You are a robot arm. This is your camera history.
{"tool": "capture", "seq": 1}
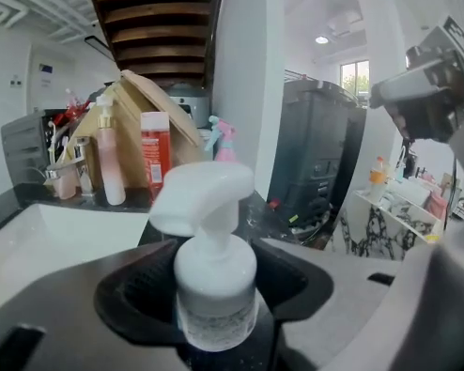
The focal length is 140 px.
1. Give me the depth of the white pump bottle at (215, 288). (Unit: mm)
69 mm.
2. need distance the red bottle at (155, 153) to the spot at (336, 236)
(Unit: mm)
928 mm.
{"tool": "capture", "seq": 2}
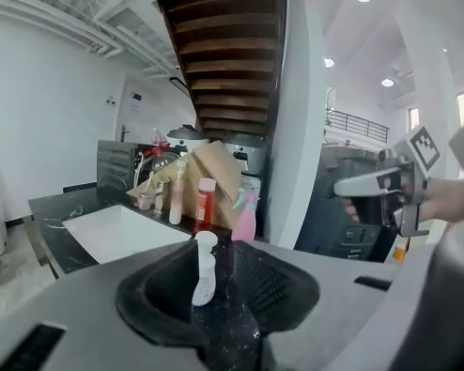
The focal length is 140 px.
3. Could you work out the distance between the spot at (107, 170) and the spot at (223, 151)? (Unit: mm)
953 mm.
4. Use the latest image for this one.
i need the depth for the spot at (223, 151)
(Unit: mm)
872 mm.
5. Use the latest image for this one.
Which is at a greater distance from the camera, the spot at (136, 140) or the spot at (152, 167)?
The spot at (136, 140).
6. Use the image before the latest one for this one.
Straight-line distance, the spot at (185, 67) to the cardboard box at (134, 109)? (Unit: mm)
2085 mm.
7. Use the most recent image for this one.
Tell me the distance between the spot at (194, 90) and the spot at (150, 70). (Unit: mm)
1334 mm.
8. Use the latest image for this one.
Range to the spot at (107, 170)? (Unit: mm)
887 mm.
